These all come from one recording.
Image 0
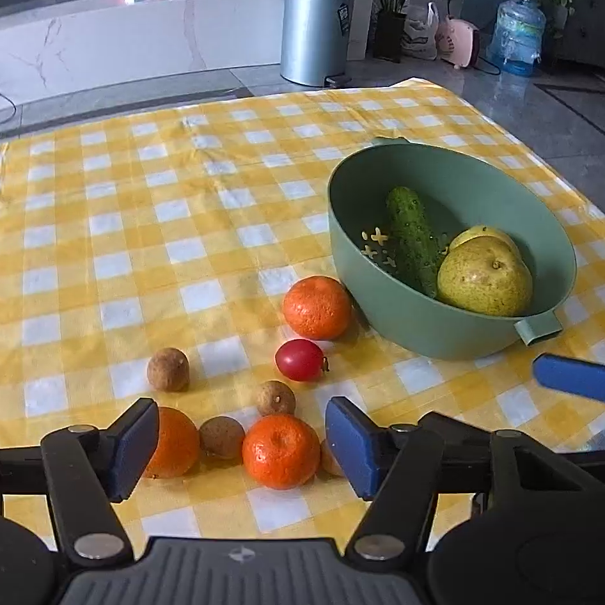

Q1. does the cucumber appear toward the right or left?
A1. right

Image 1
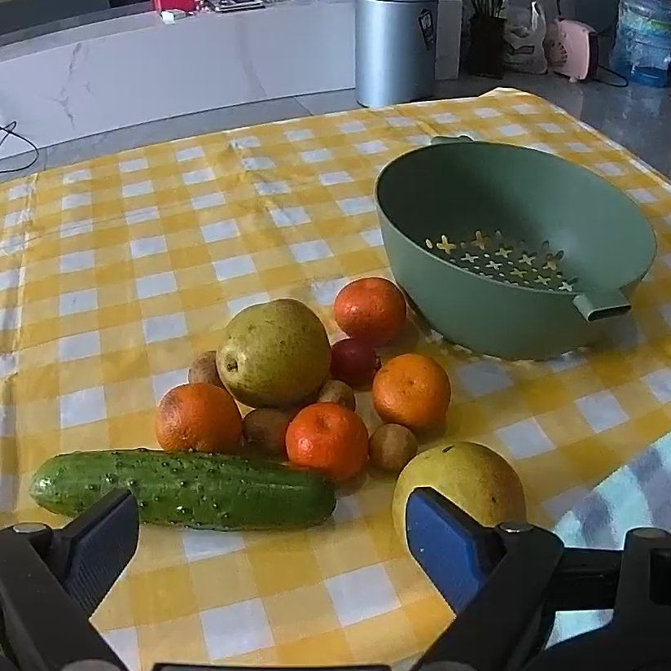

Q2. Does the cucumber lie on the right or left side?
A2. left

